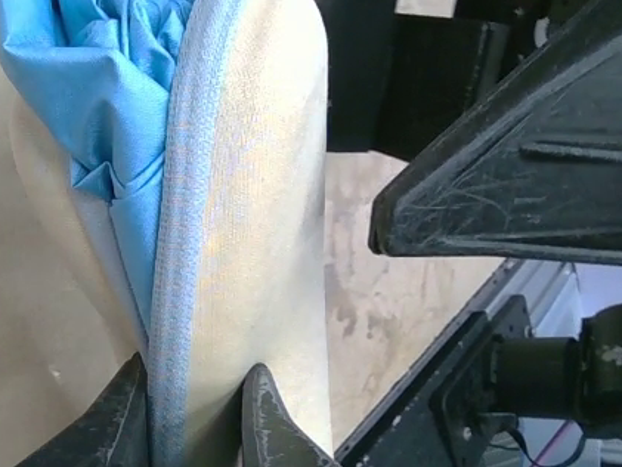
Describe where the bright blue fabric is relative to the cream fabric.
The bright blue fabric is next to the cream fabric, on its left.
Give me the depth of point (108, 191).
~10.8 cm
How much more remote from the camera is point (288, 271) than point (216, 141)?
~2.3 cm
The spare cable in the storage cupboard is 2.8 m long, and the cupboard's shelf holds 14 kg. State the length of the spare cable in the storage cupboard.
2.8 m
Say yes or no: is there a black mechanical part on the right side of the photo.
Yes, there is.
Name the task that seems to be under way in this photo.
Handling or folding fabric
How far into the scene is the spot @ (87, 48), counting from the camera?
~10.1 cm
Distance of point (511, 154) from the lens?
~14.2 cm
